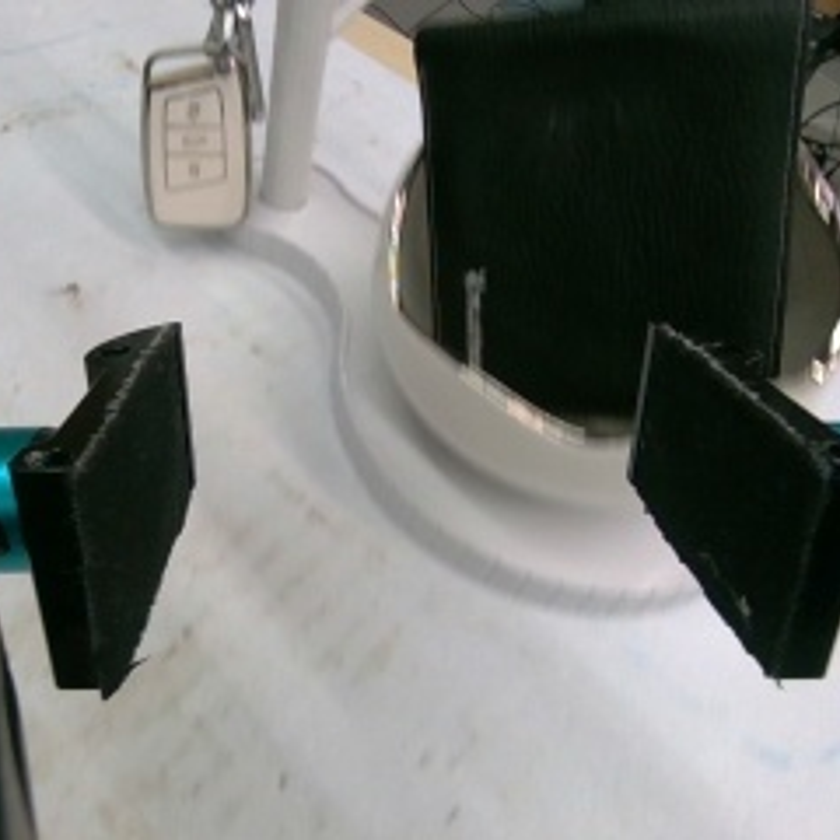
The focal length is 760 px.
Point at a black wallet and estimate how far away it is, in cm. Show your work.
Location: (614, 113)
Opposite edges: (432, 208), (785, 208)
Span in the image = 785 − 432 = 353 px
Actual span ≈ 9.1 cm
Depth = focal length × actual span / span in the image = 760 × 9.1 / 353 = 19.6 cm
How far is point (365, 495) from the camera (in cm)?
25.2
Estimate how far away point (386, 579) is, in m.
0.23
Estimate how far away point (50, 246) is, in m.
0.30
